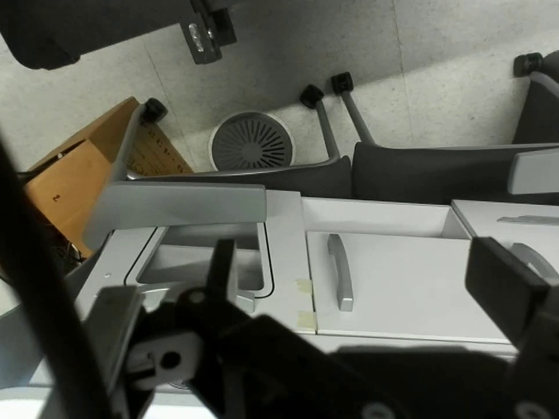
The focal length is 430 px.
<question>How far is the surface at column 160, row 46 to the surface at column 210, row 277 in cm?</question>
<answer>Roughly 110.1 centimetres.</answer>
<question>How far is the surface at column 286, row 306 to the surface at column 483, row 102 in cm?</question>
<answer>Roughly 96.8 centimetres.</answer>
<question>How far is the surface at column 363, row 96 to the surface at column 28, row 44 in cm?</question>
<answer>Roughly 92.9 centimetres.</answer>
<question>Depth of the surface at column 160, row 46 from the viewer in cm?</question>
<answer>Roughly 109.7 centimetres.</answer>
<question>Between the surface at column 483, row 102 and the surface at column 28, row 44, what's closest to the camera?</question>
<answer>The surface at column 28, row 44.</answer>
<question>What's the range from the camera to the surface at column 286, row 306 in cm?</question>
<answer>Roughly 47.7 centimetres.</answer>
<question>I want to know how far the surface at column 363, row 96 is from the camera. [cm]</question>
<answer>Roughly 116.2 centimetres.</answer>
<question>what depth is the surface at column 210, row 277 at
[cm]</question>
<answer>Roughly 12.7 centimetres.</answer>
